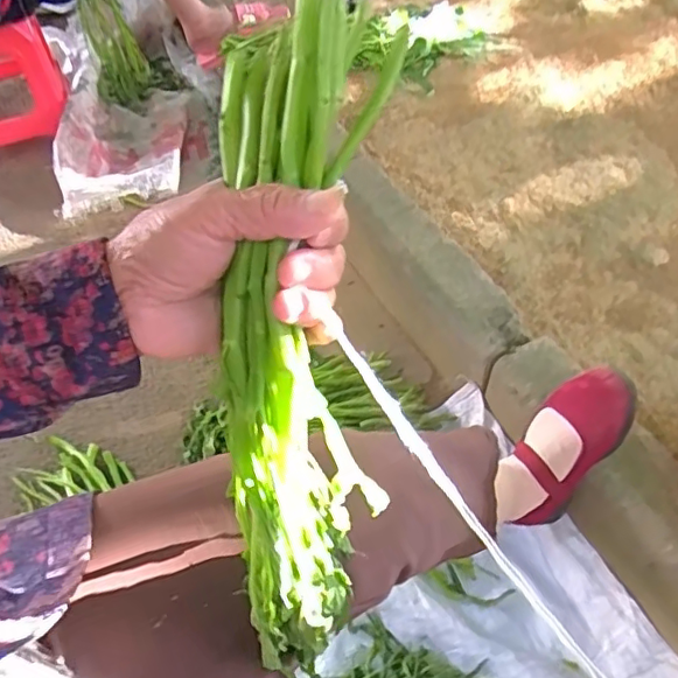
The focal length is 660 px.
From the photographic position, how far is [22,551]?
1.368 ft

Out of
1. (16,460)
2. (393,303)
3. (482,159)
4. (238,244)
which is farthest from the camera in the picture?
(482,159)

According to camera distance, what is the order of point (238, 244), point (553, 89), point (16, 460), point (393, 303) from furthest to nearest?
1. point (553, 89)
2. point (393, 303)
3. point (16, 460)
4. point (238, 244)

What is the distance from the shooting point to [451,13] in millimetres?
1597

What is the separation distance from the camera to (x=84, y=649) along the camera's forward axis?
38.5cm

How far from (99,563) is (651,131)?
1.244m

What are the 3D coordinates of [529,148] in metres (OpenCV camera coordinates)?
(0.344, -0.344, 1.244)

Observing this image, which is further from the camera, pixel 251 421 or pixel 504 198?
pixel 504 198

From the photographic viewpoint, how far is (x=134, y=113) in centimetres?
152.5

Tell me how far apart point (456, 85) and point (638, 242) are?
54.4 centimetres

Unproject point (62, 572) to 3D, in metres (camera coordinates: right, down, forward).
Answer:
(-0.167, 0.141, 0.380)

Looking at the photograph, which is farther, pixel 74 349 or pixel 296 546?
pixel 296 546

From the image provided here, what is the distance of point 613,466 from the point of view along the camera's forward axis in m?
0.766

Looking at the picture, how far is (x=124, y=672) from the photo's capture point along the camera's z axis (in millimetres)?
386

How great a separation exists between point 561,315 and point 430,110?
0.570m

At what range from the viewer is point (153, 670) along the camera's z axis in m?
0.391

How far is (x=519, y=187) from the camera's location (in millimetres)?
1181

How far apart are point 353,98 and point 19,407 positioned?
121.9 centimetres

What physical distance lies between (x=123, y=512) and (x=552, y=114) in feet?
3.852

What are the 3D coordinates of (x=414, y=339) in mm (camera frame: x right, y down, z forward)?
(121, 1, 1070)

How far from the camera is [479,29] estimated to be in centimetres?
157.3

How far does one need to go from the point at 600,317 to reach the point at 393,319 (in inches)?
12.35

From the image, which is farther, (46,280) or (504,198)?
(504,198)
